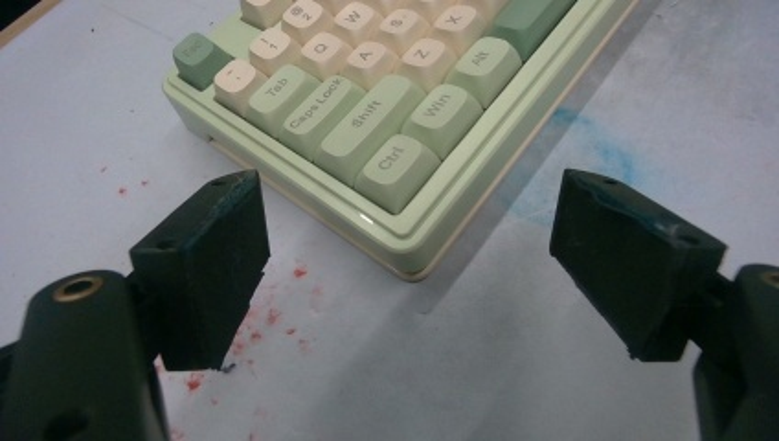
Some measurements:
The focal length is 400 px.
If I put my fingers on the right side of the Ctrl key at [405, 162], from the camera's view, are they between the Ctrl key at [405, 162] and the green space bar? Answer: Yes.
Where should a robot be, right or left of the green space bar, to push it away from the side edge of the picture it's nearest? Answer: Right.
